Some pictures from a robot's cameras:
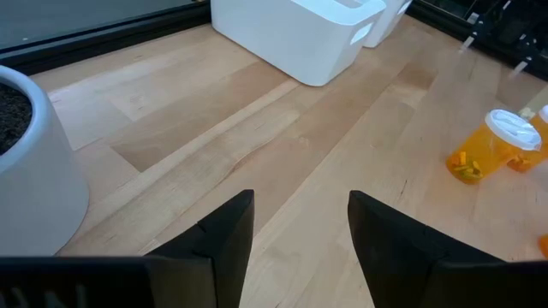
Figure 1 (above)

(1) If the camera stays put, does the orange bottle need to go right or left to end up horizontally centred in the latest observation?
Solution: left
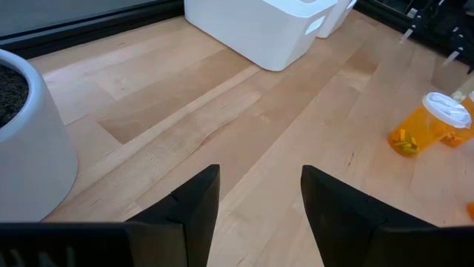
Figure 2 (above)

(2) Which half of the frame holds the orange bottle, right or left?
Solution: right
